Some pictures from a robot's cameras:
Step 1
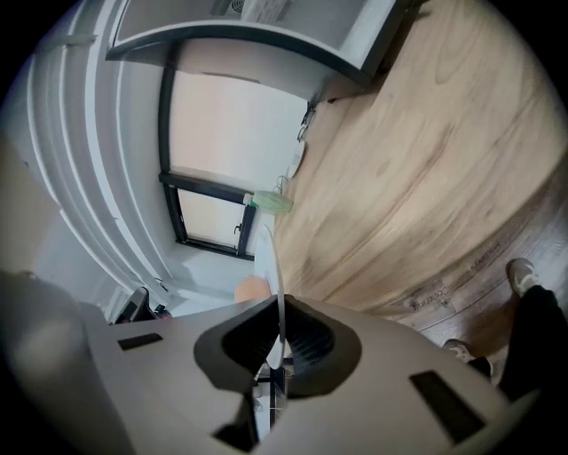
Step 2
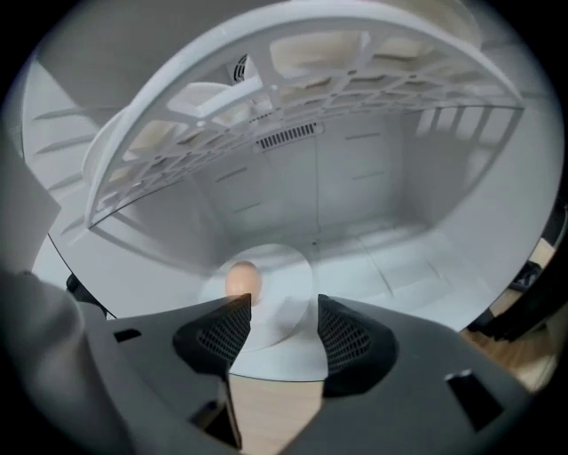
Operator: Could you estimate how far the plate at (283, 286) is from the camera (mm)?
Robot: approx. 159 mm
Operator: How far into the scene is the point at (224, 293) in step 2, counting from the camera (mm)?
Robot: approx. 168 mm
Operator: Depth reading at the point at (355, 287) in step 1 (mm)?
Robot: approx. 129 mm
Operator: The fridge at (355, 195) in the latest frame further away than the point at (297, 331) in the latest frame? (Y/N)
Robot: Y
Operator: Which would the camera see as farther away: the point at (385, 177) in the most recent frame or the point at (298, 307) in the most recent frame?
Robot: the point at (385, 177) in the most recent frame
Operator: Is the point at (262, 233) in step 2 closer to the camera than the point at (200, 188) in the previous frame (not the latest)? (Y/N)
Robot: Y
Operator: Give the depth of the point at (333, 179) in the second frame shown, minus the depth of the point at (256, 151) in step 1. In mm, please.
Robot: -708 mm
